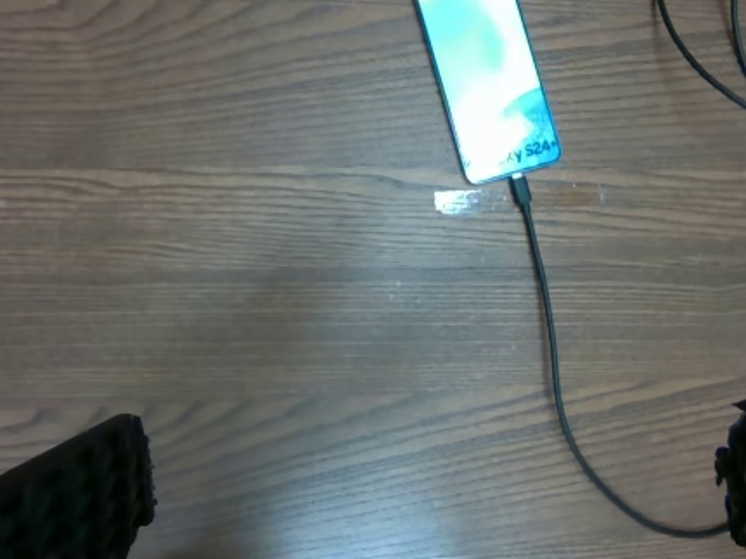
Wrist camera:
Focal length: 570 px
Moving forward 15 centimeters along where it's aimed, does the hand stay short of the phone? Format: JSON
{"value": true}
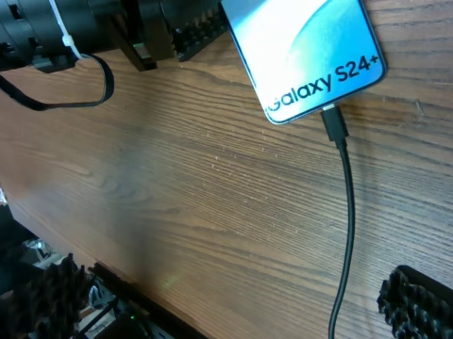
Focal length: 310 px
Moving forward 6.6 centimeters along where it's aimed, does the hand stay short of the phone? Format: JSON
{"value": true}
